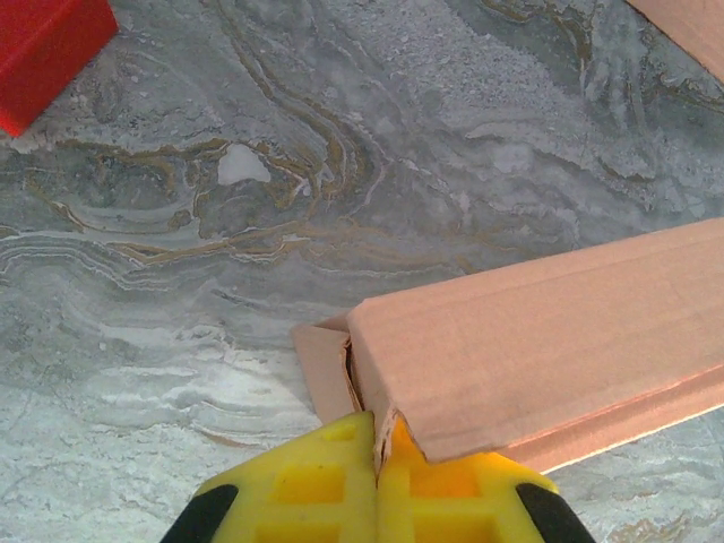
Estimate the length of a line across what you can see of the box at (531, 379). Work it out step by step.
True size ≈ 4.7 cm
Endpoints: (505, 266), (552, 468)
Size in pixels = sqrt((552 - 505)^2 + (468 - 266)^2) = 207 px
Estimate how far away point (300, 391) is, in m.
0.187
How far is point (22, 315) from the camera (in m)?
0.162
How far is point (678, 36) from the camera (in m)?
0.263
